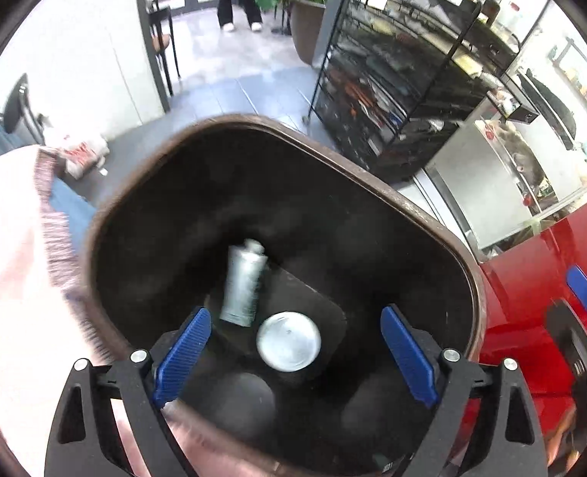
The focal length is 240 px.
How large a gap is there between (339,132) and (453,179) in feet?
1.904

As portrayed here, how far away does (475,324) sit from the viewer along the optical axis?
0.140 m

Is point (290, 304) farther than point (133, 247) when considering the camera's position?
Yes

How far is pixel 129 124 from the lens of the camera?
921mm

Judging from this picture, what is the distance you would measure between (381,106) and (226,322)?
744 mm

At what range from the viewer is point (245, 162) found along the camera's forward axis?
0.224 m

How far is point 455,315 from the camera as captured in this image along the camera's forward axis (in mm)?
168

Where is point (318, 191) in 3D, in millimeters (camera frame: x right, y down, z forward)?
(23, -44, 218)

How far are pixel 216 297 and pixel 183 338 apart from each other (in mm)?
338

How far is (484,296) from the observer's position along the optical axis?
145 mm

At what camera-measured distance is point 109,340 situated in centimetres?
9.6

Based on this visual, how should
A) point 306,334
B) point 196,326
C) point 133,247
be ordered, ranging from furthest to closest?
point 306,334, point 133,247, point 196,326

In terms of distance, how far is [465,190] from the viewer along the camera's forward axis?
0.852 metres

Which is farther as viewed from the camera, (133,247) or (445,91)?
(445,91)

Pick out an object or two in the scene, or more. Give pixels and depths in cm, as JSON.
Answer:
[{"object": "silver tube", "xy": [242, 281], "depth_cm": 37.1}, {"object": "brown bin", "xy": [429, 224], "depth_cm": 16.6}]

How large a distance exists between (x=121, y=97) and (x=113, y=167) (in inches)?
14.11

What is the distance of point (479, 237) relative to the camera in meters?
0.837

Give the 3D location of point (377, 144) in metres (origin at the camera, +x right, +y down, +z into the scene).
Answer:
(0.287, -0.325, 0.727)
